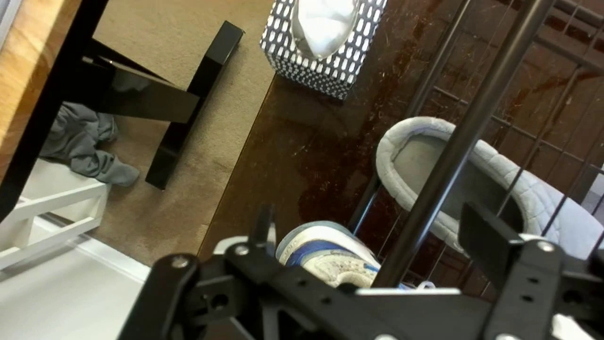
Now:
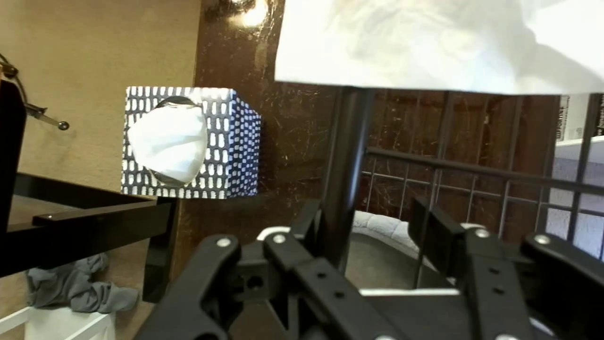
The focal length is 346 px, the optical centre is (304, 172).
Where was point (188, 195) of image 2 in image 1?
[320, 69]
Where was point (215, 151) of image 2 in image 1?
[358, 37]
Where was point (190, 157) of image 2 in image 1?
[333, 35]
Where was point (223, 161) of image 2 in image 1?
[362, 49]
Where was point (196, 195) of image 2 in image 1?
[327, 72]
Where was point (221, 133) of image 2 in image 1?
[369, 22]
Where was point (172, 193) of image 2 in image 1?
[305, 63]
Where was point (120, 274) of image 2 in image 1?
[126, 150]
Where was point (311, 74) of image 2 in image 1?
out of view
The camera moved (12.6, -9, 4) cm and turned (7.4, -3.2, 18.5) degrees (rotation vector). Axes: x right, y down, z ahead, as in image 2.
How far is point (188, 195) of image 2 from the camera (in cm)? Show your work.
In image 1: (320, 69)
Lens distortion: small
Without the rotation = (320, 69) rotated by (-7.4, 3.2, -18.5) degrees = (313, 112)
Parallax in x = 313 - 188 = 125 px
Pixels from centre = 313 - 304 = 9 px
Depth = (focal length * move right - pixels from centre * move ahead) / parallax = (346 * 12.6 - 9 * 4) / 125 = (4359.6 - 36) / 125 = 4323.6 / 125 = 34.6 cm
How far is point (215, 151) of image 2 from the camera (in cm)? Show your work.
In image 1: (358, 37)
Lens distortion: small
Without the rotation = (358, 37) rotated by (-7.4, 3.2, -18.5) degrees = (338, 72)
Parallax in x = 338 - 215 = 123 px
Pixels from centre = 338 - 304 = 34 px
Depth = (focal length * move right - pixels from centre * move ahead) / parallax = (346 * 12.6 - 34 * 4) / 123 = (4359.6 - 136) / 123 = 4223.6 / 123 = 34.3 cm
